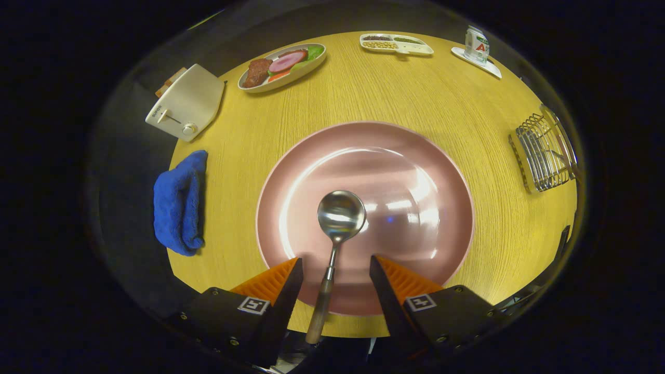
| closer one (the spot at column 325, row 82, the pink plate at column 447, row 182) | the pink plate at column 447, row 182 |
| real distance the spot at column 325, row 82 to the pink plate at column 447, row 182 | 22.0 cm |
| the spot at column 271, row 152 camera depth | 19.0 cm |
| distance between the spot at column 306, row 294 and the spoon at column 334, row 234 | 7.4 cm |
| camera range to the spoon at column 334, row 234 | 14.6 cm |
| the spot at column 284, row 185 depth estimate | 15.9 cm |
